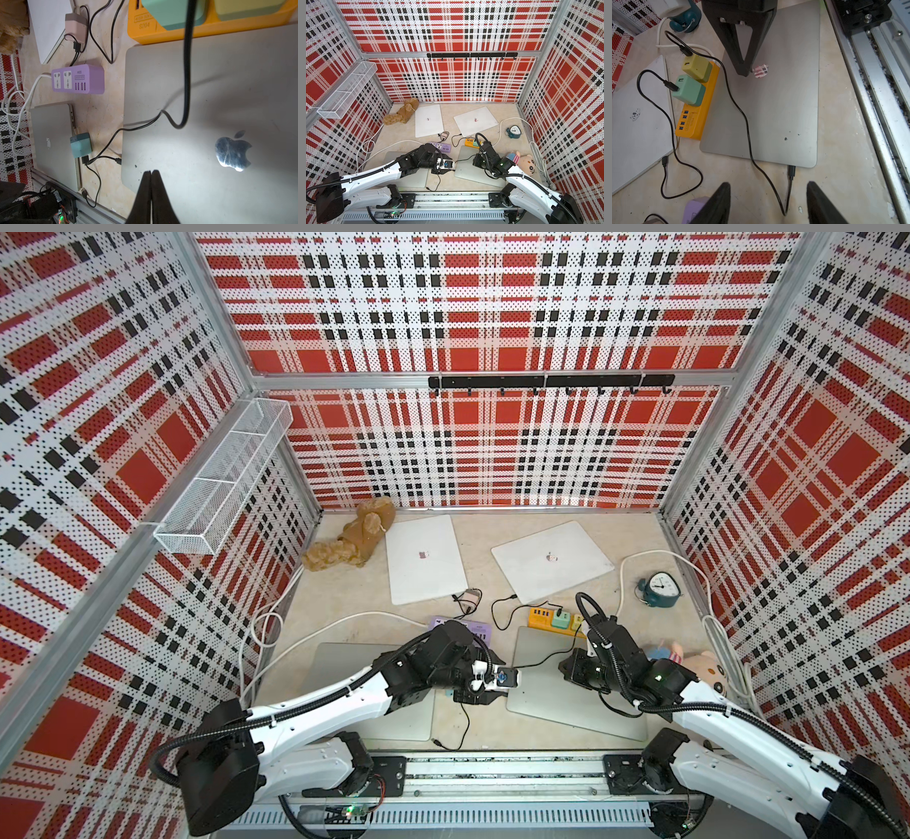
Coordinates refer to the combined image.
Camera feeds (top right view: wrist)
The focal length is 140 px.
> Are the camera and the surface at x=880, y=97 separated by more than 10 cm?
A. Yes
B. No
A
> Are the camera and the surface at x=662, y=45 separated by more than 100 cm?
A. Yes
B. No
B
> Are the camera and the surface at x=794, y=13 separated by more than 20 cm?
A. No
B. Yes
B
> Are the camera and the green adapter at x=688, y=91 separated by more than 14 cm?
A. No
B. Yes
B
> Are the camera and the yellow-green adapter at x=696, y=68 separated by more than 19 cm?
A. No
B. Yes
B
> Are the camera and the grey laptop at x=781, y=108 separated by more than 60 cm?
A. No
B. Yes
A
